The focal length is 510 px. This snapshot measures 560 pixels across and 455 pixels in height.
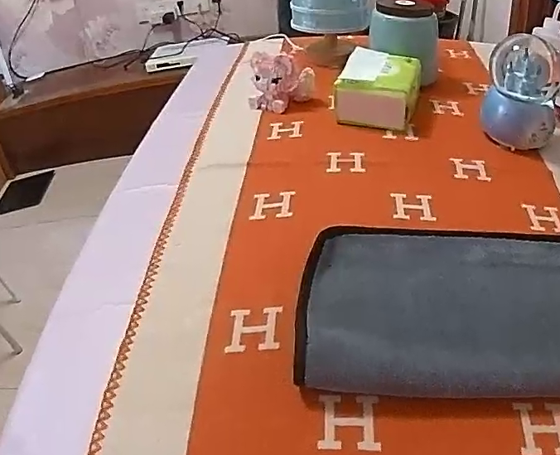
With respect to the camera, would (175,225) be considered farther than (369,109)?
No

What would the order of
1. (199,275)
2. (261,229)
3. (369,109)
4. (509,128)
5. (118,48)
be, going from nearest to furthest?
(199,275)
(261,229)
(509,128)
(369,109)
(118,48)

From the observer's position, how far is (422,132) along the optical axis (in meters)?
0.665

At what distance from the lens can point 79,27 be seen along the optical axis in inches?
87.90

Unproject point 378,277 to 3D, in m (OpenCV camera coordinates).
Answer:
(0.086, 0.043, 0.441)

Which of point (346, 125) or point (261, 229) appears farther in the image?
point (346, 125)

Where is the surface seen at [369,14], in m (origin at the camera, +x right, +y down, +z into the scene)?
(0.142, -0.375, 0.820)

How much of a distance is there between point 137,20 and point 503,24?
1.563 metres

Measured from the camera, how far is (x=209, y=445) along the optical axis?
1.115 feet

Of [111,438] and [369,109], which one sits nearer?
[111,438]

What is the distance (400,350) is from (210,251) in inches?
8.83

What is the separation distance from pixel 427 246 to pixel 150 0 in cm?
213.8

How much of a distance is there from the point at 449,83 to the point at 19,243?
170.0 centimetres

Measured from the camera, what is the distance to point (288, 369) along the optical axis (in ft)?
1.266

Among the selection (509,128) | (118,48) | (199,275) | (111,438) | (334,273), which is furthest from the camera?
(118,48)

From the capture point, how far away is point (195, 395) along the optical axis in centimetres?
37.6

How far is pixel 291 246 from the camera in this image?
1.644 feet

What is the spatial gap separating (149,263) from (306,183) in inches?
7.77

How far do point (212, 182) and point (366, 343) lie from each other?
0.311 m

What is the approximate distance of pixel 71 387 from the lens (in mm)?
395

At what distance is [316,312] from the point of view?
0.410 meters

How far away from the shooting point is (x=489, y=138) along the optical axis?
647 millimetres

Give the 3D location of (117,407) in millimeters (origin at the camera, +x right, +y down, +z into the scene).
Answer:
(-132, 136, 374)
